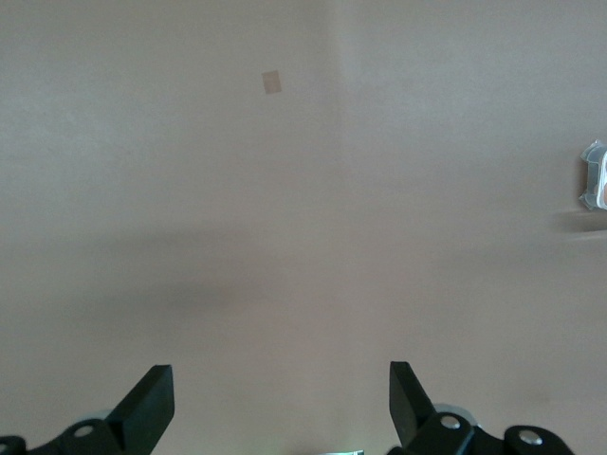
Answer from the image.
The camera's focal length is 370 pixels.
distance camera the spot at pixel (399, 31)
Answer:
51.8 cm
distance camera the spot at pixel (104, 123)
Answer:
53.0 cm
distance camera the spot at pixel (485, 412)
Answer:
65.0 cm
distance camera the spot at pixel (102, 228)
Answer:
56.1 cm
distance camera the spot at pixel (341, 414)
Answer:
64.0 cm
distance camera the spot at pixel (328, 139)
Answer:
54.5 cm
